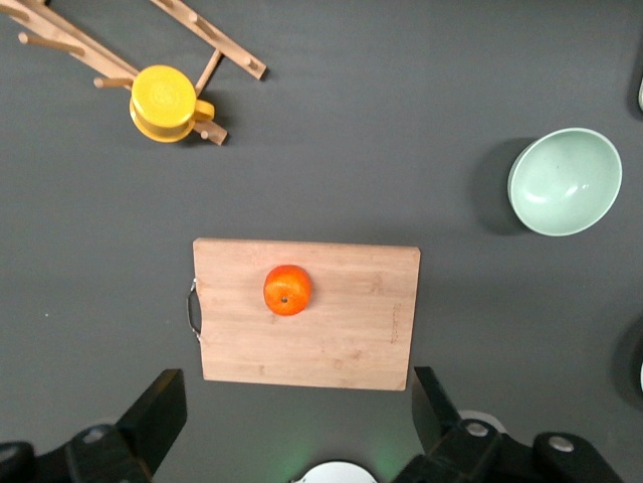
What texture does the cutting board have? It has a light, smooth wood grain with a few faint marks.
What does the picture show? An overhead view of a gray surface with an orange fruit on a wooden cutting board, a yellow mug on a wooden rack, a pale green bowl, and black robot grippers at the bottom edge.
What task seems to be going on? Probably robotic handling of kitchen items
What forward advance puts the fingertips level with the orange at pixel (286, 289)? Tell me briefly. Approx. 36.0 cm.
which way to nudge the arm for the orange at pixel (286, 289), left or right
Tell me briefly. Looks like left.
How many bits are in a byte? Eight bits
